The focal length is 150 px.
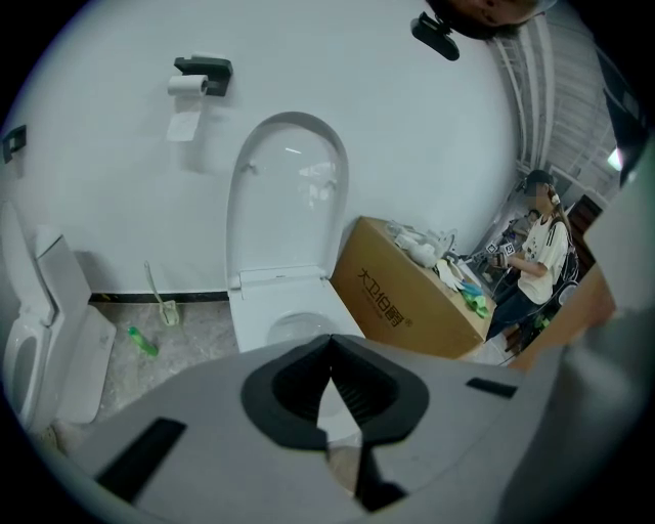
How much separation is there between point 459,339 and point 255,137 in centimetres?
84.3

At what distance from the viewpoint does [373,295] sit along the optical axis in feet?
2.459

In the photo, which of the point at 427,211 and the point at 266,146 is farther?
the point at 427,211

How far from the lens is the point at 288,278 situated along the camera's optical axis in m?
0.538

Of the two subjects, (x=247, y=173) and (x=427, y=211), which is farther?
(x=427, y=211)

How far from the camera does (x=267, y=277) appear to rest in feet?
1.631

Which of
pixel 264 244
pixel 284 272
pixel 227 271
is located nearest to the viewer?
pixel 227 271

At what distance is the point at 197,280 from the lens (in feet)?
2.266

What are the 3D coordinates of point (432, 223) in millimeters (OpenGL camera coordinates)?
(945, 340, -1213)

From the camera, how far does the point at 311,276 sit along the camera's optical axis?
0.595 m

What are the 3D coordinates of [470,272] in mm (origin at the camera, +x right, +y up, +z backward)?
(1757, -140, -1496)

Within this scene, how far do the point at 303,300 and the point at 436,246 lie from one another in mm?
702

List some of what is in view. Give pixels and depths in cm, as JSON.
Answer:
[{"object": "lid", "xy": [289, 195], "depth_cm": 43.5}]

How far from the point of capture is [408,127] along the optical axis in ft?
1.874

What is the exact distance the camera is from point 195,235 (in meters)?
0.552

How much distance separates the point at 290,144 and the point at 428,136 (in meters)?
0.819

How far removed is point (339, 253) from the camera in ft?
3.291

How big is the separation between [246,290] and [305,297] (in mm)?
204
